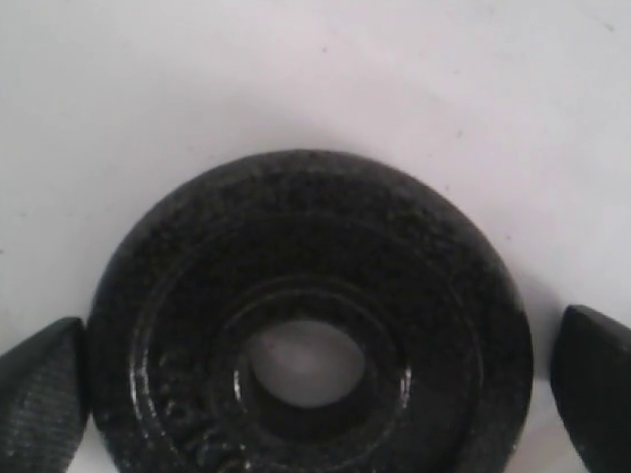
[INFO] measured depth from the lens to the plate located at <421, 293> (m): 0.107
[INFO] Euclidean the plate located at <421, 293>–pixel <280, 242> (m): 0.029
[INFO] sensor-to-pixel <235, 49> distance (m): 0.113
